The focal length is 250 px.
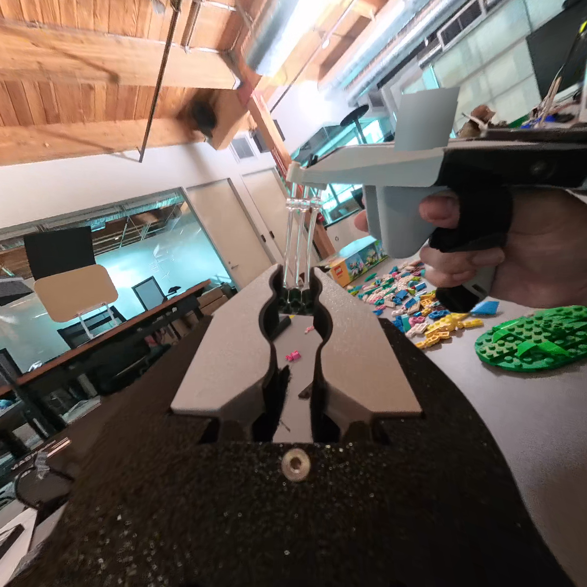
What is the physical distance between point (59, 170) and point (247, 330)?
446.8cm

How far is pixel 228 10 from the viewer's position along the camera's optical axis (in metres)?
2.82

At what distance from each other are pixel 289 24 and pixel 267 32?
21.7 cm

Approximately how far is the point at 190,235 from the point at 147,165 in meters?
1.16

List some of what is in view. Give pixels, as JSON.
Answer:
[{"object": "clear rods", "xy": [298, 241]}]

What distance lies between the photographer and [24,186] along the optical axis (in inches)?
113.12

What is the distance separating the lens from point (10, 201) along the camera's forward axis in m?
2.79

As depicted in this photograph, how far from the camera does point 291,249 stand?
14.293 ft

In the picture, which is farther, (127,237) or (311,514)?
(127,237)

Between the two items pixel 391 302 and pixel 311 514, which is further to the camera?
pixel 391 302

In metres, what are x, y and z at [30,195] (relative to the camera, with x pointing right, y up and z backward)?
(-3.093, 1.150, -2.898)

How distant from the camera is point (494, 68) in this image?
14.978 ft

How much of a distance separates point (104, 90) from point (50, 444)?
415.3 cm

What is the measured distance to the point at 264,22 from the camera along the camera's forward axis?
231.3 cm

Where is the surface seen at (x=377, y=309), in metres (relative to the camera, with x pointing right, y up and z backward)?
(0.137, -0.026, -0.402)

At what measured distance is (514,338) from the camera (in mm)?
208

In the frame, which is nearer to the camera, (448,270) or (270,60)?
(448,270)

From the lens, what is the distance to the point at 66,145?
310.0 centimetres
